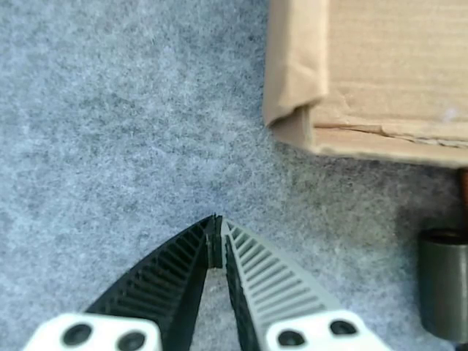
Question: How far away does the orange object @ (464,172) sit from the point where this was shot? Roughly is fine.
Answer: 113 millimeters

